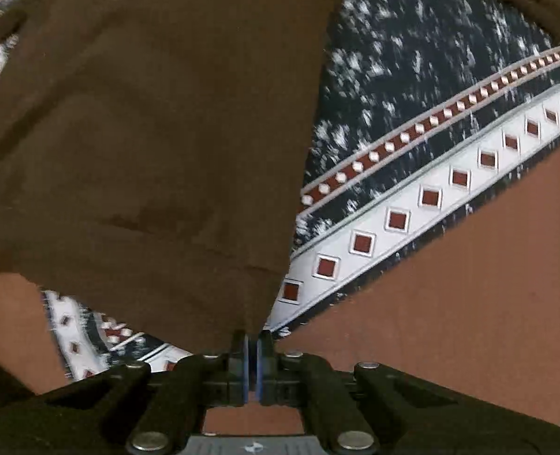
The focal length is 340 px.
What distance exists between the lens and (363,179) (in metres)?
0.189

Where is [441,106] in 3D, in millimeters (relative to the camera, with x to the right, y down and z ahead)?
(98, -74, 189)

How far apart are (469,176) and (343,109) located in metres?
0.083

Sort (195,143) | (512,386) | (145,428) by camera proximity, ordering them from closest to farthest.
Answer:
(145,428) → (512,386) → (195,143)

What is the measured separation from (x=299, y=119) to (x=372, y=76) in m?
0.059

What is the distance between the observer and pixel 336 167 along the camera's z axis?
0.635 feet

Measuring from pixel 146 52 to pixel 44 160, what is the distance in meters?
0.113

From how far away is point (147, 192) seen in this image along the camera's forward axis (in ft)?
0.655

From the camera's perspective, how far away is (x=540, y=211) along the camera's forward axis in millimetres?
164

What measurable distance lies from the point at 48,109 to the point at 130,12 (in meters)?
0.105

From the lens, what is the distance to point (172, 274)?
18.4cm

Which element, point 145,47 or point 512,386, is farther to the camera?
point 145,47

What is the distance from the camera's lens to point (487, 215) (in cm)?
17.1

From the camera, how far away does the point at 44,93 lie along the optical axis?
236 mm

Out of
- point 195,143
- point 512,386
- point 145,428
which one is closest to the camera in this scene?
point 145,428

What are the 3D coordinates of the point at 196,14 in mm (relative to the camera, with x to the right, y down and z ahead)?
(-59, -160, 222)

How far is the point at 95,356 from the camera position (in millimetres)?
201

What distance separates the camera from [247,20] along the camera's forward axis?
21.3cm

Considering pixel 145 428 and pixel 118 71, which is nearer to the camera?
pixel 145 428

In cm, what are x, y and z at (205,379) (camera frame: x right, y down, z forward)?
(-2.0, 4.3, 9.1)

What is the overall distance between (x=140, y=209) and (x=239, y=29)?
0.138 m

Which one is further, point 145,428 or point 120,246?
point 120,246

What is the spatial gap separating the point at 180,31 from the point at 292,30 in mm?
83
